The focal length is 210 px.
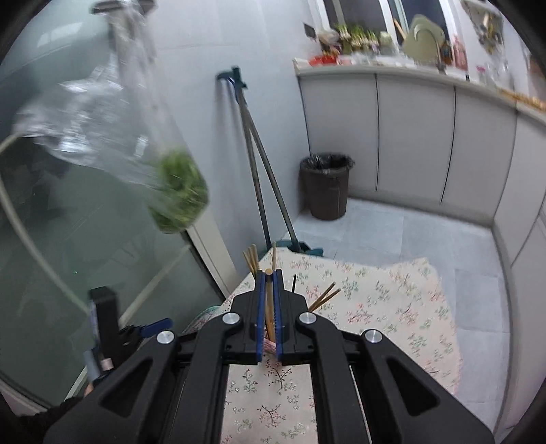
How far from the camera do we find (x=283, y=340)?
0.069 meters

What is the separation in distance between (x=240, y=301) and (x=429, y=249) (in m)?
1.038

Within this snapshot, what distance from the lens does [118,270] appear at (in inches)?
11.80

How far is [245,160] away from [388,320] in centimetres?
65.0

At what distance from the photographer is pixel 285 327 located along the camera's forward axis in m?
0.075

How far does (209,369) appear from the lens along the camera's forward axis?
50mm

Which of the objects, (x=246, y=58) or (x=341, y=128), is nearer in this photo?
(x=246, y=58)

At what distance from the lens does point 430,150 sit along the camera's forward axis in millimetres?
757

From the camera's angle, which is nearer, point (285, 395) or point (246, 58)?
point (285, 395)

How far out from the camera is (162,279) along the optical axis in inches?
15.08

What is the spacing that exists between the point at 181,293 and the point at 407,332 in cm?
52.3

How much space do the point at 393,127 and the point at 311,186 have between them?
1.744 ft

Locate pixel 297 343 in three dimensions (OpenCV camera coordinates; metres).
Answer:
(0.010, 0.043, 0.067)

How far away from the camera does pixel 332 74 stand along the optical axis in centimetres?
79.8

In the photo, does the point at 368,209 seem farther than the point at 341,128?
Yes

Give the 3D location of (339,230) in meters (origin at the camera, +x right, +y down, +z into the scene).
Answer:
(0.359, 0.021, 1.028)

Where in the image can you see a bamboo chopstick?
(269,303)

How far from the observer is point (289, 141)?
94.0 centimetres
